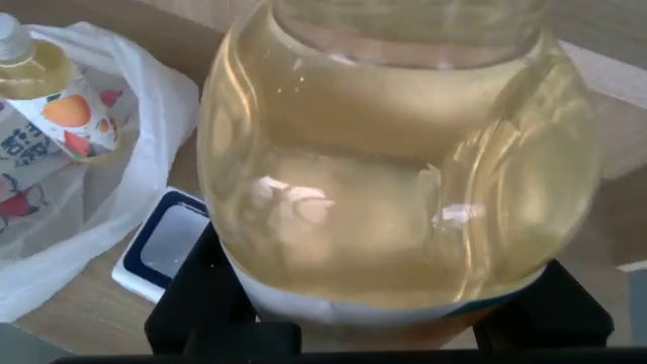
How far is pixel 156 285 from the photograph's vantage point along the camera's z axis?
0.346 m

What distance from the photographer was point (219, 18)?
1.444ft

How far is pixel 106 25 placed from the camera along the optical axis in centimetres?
50.8
